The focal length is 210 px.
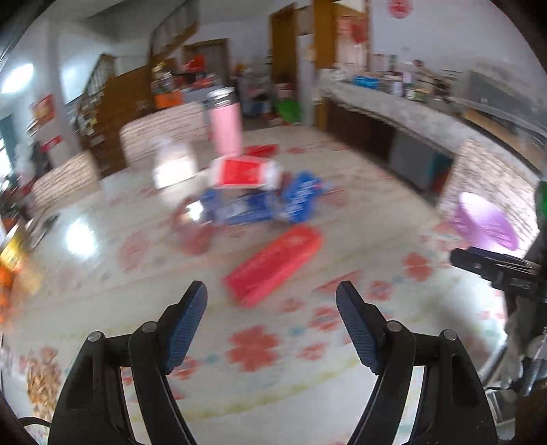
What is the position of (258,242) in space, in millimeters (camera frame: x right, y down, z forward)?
(-20, 21, 310)

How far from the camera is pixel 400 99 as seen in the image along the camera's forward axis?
876 millimetres

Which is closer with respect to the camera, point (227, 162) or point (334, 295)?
point (334, 295)

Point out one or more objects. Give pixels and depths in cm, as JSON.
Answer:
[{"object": "long red box", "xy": [273, 265], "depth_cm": 24.7}, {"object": "pink flask", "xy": [224, 124], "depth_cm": 45.6}, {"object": "red-and-white carton", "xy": [244, 170], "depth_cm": 31.3}]

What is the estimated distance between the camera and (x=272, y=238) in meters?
0.314

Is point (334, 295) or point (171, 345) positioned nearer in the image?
point (171, 345)

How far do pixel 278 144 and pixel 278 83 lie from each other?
3.674m

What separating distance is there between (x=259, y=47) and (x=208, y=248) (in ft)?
16.005

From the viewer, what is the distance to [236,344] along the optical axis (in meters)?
0.201

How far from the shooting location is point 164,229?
0.344 metres

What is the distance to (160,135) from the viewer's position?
80.7cm

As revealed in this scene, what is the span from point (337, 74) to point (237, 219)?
174.2 cm

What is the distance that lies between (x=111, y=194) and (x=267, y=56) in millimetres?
3983

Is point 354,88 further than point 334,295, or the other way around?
point 354,88

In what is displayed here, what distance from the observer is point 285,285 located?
0.254 m

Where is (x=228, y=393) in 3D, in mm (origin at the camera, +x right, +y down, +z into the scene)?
(-44, 166, 159)

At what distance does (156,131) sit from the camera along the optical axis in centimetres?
79.2

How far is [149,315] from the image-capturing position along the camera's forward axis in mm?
223
